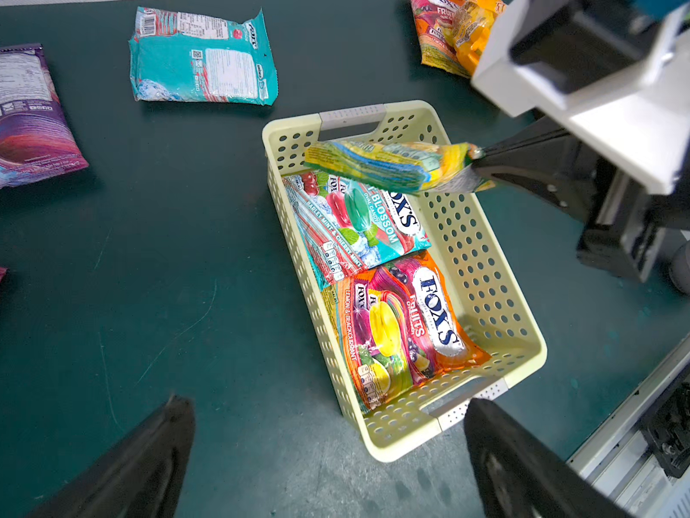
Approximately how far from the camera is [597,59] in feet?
0.290

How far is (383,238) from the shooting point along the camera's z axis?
0.343 m

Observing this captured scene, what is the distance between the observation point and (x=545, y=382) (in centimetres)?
38.9

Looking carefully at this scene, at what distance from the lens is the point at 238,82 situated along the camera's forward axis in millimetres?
346

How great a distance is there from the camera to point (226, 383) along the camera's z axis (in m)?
0.278

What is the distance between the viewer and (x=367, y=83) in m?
0.431

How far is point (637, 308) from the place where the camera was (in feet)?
1.562

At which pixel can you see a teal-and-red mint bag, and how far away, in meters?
[359,219], 0.341 meters

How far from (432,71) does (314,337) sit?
1.441ft

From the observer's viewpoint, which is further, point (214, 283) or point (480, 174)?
point (214, 283)

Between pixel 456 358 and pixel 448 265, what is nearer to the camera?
pixel 456 358

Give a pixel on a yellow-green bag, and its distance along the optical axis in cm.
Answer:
[387,169], 21.4 cm

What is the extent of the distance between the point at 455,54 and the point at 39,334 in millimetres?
623

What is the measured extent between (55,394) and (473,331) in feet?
1.405

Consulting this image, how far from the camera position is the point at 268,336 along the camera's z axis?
0.301 metres

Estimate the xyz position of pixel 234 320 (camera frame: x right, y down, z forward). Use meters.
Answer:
(-0.114, 0.060, 0.295)

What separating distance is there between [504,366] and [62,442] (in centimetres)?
39.6

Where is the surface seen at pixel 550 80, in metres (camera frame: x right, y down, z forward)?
(0.070, -0.057, 0.101)

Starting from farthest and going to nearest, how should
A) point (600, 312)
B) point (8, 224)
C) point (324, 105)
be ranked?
point (600, 312) → point (324, 105) → point (8, 224)
